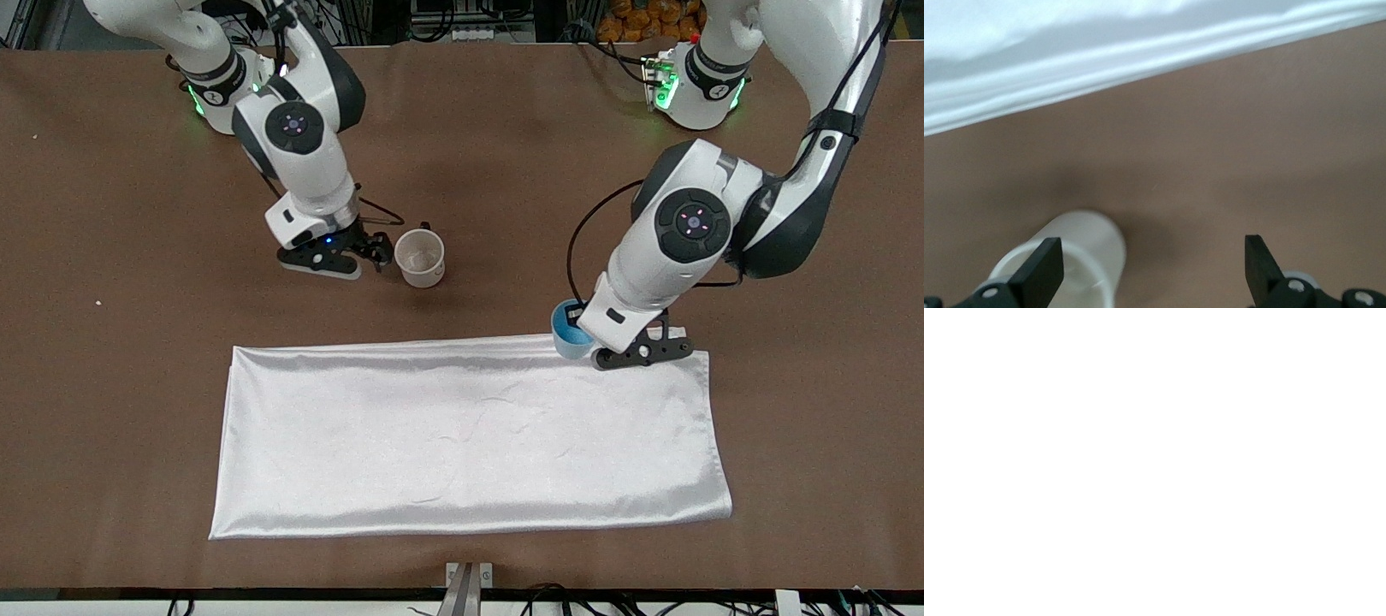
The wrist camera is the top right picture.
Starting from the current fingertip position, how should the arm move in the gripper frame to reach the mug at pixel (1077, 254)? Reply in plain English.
Using the gripper's own axes, the move from the fingertips to the mug at pixel (1077, 254) is 57 mm to the left, 36 mm down and 50 mm forward.

